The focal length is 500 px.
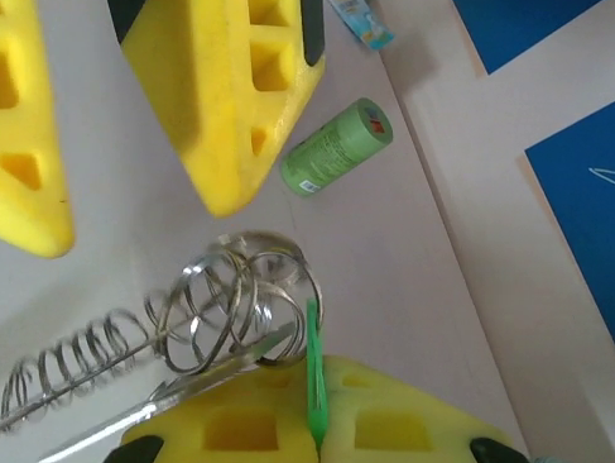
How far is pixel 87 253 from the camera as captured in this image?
0.324 metres

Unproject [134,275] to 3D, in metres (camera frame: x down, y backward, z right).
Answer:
(0.029, -0.340, -0.118)

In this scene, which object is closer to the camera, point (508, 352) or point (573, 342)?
point (573, 342)

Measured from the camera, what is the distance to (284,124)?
103 millimetres

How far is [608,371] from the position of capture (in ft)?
1.874

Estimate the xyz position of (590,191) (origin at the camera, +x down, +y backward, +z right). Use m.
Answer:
(-0.048, -0.590, 0.341)

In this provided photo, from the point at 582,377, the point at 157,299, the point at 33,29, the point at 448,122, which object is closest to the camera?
the point at 33,29

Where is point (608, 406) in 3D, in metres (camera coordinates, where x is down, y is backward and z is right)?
(0.199, -0.570, 0.342)

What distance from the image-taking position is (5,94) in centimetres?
7.0

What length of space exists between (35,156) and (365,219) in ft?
1.641

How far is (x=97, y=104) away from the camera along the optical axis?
374 mm

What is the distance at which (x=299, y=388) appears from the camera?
79 millimetres

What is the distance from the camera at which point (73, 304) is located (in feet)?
1.001

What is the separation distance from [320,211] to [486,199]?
29.4 centimetres

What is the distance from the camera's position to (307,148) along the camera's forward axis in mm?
465

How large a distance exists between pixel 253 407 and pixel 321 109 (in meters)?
0.547

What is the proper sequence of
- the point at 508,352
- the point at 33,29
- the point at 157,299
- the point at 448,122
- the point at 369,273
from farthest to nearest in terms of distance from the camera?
1. the point at 448,122
2. the point at 508,352
3. the point at 369,273
4. the point at 157,299
5. the point at 33,29

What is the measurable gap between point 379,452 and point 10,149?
0.063m

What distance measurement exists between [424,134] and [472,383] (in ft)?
1.225

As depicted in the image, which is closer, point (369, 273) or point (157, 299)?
point (157, 299)

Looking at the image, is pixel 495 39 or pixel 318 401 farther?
pixel 495 39

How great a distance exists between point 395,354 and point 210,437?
0.448 metres

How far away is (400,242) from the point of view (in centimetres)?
59.0
